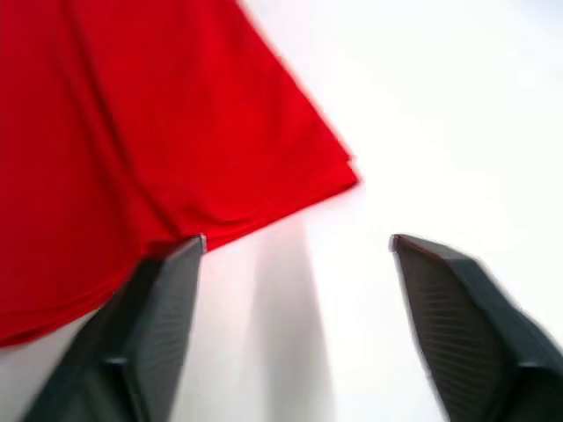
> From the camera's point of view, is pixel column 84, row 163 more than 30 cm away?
No.
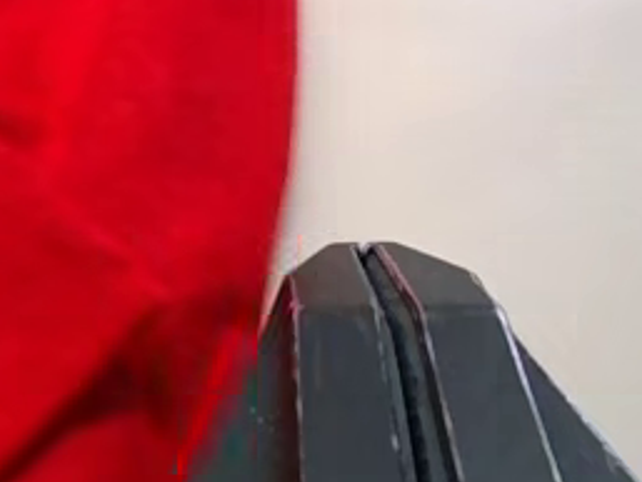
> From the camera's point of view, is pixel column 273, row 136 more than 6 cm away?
Yes.
